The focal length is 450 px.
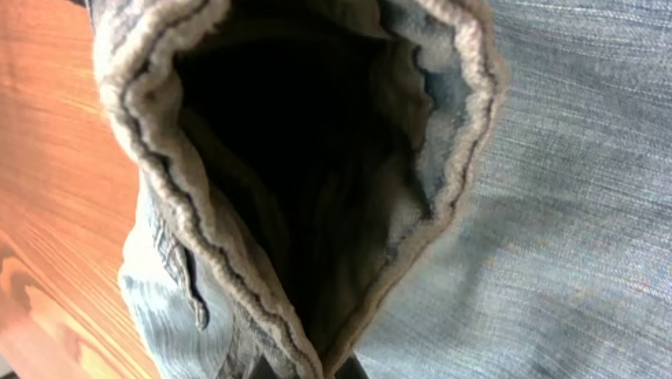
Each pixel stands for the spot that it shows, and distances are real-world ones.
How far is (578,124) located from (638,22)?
3.1 cm

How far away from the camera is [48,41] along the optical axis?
0.336 metres

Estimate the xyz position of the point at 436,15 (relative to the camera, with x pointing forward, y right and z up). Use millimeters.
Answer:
(61, 13, 23)

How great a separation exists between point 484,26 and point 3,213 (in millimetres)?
583

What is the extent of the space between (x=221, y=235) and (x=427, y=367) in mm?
159

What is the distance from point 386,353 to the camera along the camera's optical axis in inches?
8.09

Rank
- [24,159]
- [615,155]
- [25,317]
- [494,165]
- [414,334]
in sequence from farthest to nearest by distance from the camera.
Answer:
[25,317] → [24,159] → [414,334] → [494,165] → [615,155]

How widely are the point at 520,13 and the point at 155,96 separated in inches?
5.12

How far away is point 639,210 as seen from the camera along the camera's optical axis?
138 mm

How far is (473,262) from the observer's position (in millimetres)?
172

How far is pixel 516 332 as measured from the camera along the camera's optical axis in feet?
0.552

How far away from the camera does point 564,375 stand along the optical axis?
16.1 centimetres

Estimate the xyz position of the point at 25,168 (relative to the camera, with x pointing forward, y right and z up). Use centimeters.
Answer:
(41.6, -30.2, 2.1)

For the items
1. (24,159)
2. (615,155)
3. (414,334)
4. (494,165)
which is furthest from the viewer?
(24,159)

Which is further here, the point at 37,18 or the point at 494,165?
the point at 37,18

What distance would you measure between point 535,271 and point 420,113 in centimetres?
10.5

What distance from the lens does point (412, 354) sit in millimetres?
197

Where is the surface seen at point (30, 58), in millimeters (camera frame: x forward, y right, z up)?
(360, -257, 110)

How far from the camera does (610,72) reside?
135mm

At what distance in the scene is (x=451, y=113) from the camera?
0.234 feet

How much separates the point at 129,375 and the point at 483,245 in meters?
0.342

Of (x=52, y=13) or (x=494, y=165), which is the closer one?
(x=494, y=165)
